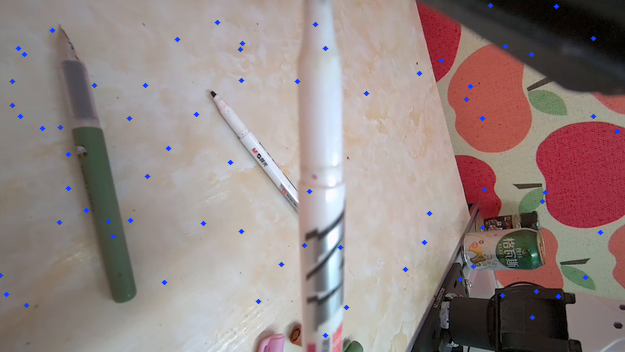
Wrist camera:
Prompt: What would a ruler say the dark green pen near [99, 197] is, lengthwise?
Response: 5.0 in

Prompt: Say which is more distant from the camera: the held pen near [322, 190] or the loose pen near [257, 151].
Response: the loose pen

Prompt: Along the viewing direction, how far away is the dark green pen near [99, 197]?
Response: 5.1 in

